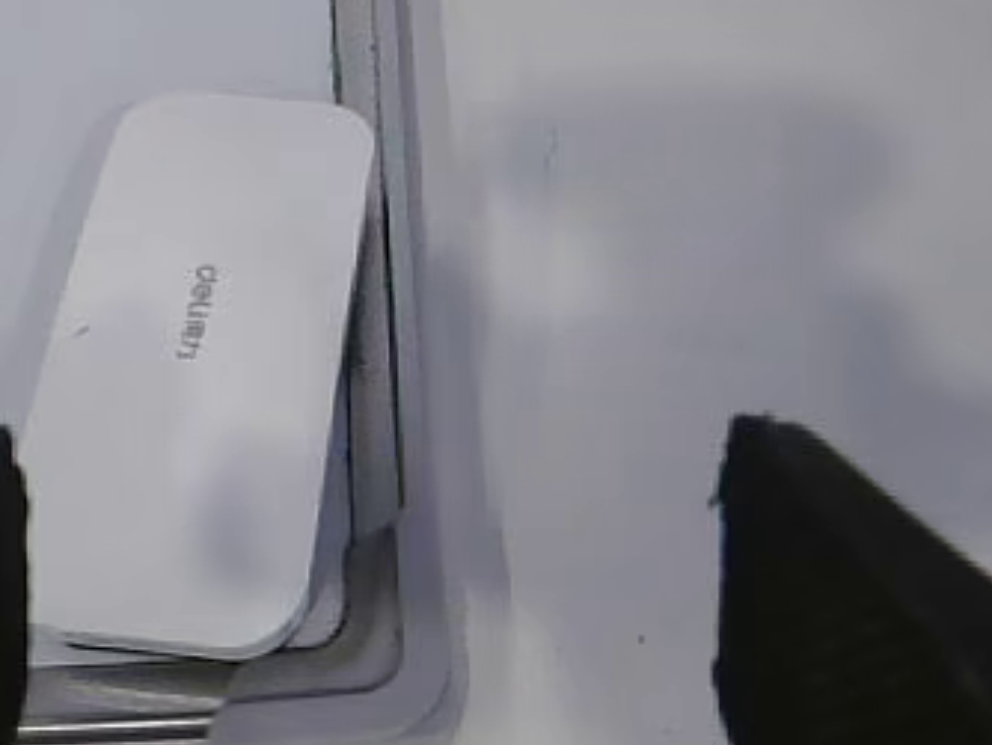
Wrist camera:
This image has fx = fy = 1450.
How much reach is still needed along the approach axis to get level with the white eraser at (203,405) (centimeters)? Looks like 14.8 cm.
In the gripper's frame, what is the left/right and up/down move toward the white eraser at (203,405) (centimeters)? Move 3.0 cm to the left and 8.1 cm down.
